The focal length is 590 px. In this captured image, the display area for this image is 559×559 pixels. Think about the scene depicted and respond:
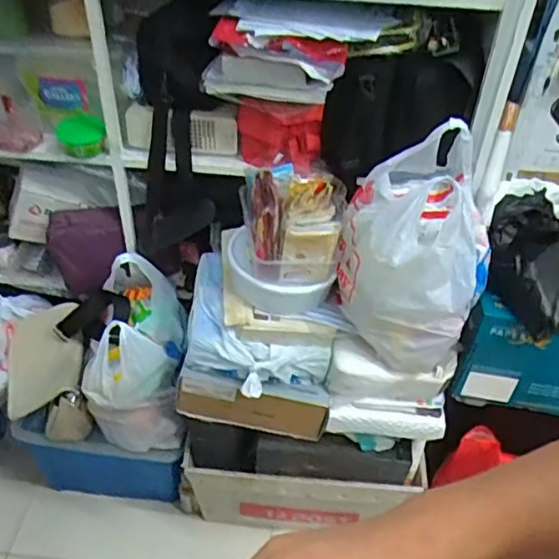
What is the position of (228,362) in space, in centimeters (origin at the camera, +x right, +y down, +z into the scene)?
(-8.9, 14.4, 103.5)

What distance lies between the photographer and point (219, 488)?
124.4 cm

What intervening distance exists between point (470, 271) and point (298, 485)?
0.59 meters

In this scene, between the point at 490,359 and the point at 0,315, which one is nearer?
the point at 490,359

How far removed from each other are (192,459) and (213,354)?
0.33m

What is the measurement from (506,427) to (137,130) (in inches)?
37.22

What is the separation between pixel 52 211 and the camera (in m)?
1.28

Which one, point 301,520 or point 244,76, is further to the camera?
point 301,520

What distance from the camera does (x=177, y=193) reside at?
4.029ft

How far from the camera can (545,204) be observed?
1.03 m

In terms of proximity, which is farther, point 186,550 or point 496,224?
point 186,550

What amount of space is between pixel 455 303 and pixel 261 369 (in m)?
0.35

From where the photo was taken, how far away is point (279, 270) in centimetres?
98.4

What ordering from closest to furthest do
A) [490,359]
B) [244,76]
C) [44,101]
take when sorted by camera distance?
[244,76], [490,359], [44,101]

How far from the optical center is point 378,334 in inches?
39.84

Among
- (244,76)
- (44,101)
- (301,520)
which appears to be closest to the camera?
(244,76)

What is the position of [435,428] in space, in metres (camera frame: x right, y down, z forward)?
(0.291, 0.278, 1.112)

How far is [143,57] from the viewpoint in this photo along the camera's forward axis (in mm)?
1105

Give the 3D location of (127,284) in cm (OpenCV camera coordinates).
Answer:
(-32.9, 1.2, 128.3)

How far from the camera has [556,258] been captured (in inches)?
41.22

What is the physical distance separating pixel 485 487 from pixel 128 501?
1242 millimetres

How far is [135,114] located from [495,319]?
0.78m

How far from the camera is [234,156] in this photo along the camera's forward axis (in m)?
1.17
